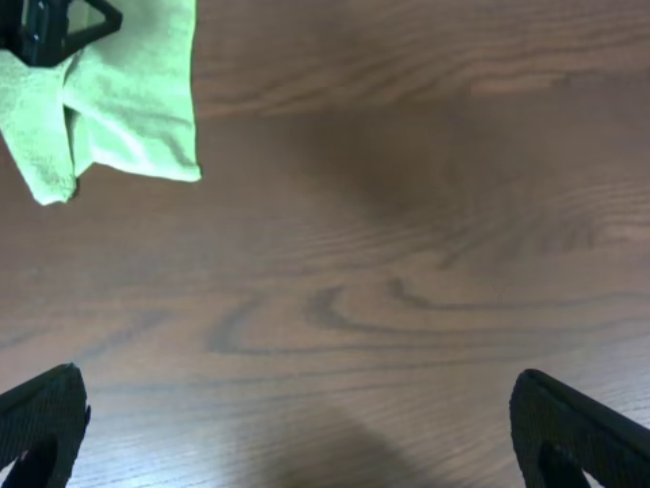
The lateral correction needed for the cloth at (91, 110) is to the left.
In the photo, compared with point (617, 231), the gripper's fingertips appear lower.
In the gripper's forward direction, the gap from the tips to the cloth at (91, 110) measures 0.338m.
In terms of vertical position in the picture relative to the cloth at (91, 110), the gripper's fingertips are further down.
